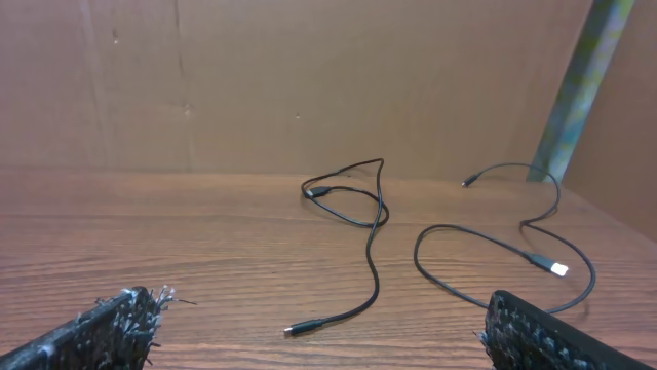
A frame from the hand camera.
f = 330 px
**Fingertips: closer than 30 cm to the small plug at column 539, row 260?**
no

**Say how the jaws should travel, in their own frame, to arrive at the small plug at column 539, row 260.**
right 27.3 cm, then down 19.5 cm, then forward 27.5 cm

